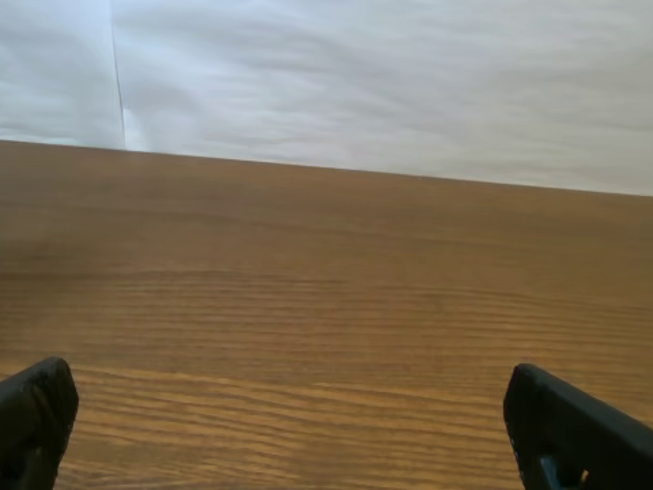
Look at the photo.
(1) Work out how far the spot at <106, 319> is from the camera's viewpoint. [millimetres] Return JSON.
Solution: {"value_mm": 337}
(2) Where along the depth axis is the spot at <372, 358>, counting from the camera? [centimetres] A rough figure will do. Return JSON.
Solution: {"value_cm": 34}
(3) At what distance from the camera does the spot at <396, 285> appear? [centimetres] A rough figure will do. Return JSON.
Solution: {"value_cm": 43}
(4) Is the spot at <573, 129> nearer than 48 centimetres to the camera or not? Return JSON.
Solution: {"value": false}
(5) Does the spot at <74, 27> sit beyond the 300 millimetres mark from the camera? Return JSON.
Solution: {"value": true}
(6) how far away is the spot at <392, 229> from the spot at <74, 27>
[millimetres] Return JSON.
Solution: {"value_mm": 457}
